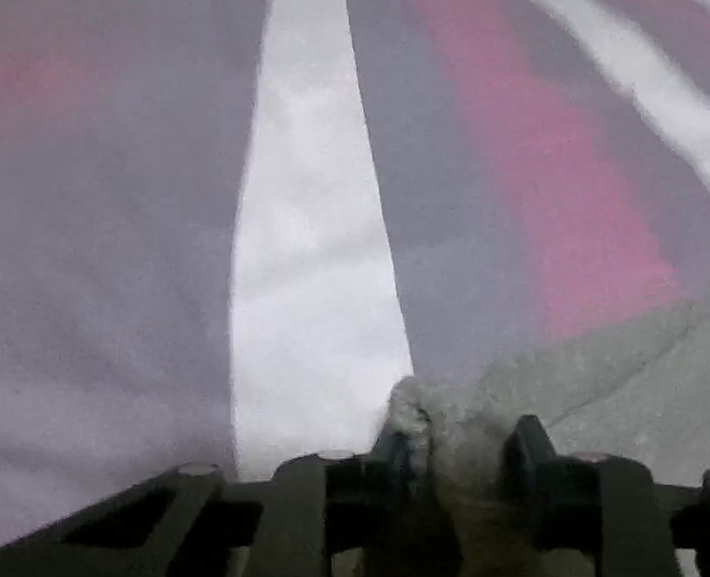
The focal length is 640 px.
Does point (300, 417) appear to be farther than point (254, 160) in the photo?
No

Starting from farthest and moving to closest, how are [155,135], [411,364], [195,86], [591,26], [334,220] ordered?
[591,26] → [195,86] → [155,135] → [334,220] → [411,364]

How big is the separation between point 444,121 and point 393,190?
2.50 inches

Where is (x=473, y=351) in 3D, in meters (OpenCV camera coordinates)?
(0.035, 0.019, 0.189)

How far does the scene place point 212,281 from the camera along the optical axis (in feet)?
0.69

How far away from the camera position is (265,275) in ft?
0.70

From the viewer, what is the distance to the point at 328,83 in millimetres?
318

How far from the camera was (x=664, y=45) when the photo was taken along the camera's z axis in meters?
0.39

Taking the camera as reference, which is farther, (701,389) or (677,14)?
(677,14)

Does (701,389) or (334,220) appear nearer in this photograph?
(701,389)

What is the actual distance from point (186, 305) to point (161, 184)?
71 mm

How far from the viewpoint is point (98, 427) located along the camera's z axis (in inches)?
6.48

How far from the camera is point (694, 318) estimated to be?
189 millimetres

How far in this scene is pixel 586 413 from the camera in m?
0.17

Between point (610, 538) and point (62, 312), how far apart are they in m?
0.18

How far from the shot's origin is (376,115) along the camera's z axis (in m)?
0.29

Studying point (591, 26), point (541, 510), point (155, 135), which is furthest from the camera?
point (591, 26)

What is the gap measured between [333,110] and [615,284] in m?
0.16

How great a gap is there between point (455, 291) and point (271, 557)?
0.14 m

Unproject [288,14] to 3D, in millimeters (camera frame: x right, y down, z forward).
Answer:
(-49, -180, 397)

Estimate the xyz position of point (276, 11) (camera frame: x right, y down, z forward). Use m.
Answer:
(-0.058, -0.185, 0.402)

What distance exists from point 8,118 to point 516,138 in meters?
0.26

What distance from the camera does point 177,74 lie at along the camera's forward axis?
324 millimetres
